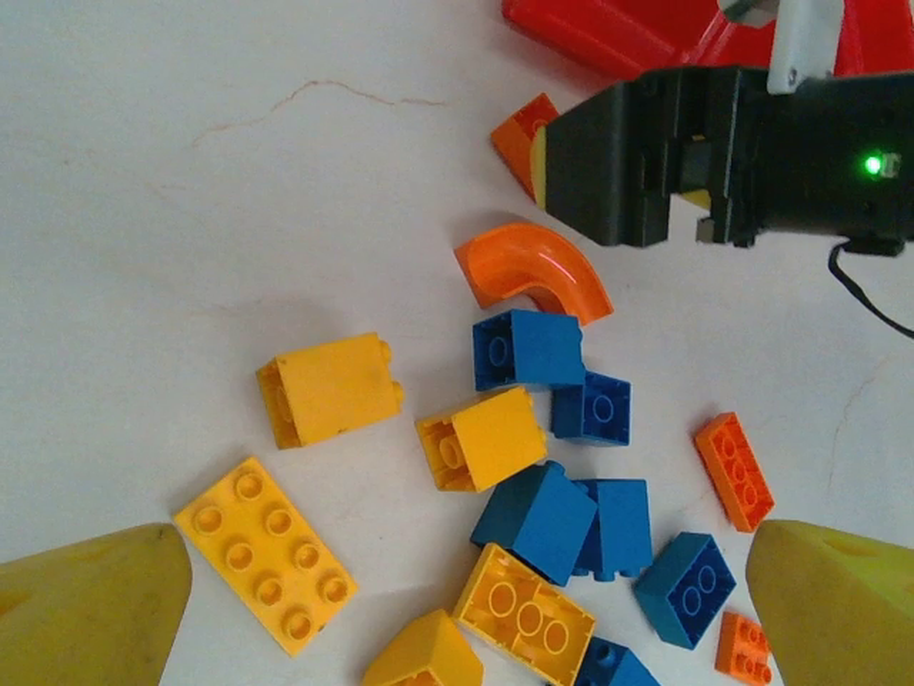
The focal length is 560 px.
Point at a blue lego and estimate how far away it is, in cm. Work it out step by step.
Pixel: (687, 585)
Edges: (655, 627), (717, 551)
Size in pixels = sqrt((717 - 655)^2 + (627 - 551)^2) = 98 px
Real size ≈ 5.1 cm
Distance from the camera = focal length * real size / size in pixels = 560 * 5.1 / 98 = 29.1 cm
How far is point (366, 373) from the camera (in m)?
0.199
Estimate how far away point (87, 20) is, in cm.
20.3
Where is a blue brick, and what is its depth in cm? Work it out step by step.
Pixel: (537, 515)
Edges: (519, 558), (563, 469)
Size in pixels = sqrt((563 - 519)^2 + (558 - 469)^2) = 99 px
Real size ≈ 4.0 cm
Distance from the camera = focal length * real size / size in pixels = 560 * 4.0 / 99 = 22.6 cm
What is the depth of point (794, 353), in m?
0.410
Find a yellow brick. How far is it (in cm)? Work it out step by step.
Pixel: (246, 528)
Edges: (212, 486), (325, 624)
Size in pixels = sqrt((325 - 212)^2 + (624 - 486)^2) = 178 px
Real size ≈ 6.2 cm
Distance from the camera = focal length * real size / size in pixels = 560 * 6.2 / 178 = 19.5 cm
